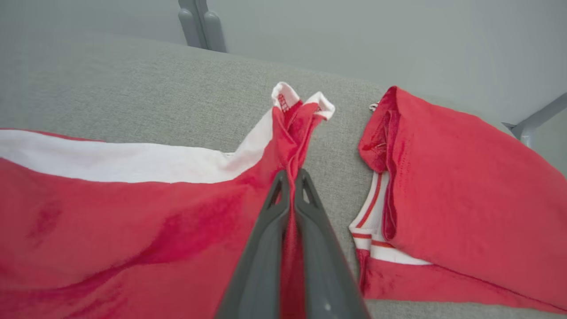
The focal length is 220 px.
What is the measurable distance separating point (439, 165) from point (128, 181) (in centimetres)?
25.5

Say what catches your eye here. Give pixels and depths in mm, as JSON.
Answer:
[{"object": "red cloth", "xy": [133, 230], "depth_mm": 142}]

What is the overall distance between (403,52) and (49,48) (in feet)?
2.127

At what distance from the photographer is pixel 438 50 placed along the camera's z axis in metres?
0.491

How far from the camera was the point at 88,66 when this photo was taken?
25.0 cm

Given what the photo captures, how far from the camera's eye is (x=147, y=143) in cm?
18.9

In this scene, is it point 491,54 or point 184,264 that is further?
point 491,54

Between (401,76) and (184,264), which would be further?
(401,76)

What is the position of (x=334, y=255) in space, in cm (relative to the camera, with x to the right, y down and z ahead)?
(1.5, 2.8, 6.3)

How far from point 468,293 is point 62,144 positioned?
13.49 inches

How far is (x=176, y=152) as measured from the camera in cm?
18.7

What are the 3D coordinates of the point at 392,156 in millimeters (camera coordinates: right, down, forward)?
(92, -2, 184)

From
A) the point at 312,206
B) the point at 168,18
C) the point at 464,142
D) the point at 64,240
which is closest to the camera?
the point at 312,206

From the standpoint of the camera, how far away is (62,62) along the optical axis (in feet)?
0.827

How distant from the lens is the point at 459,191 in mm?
178

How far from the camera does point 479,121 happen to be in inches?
8.35

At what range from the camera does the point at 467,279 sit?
0.162 m

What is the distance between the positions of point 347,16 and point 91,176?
53.4cm
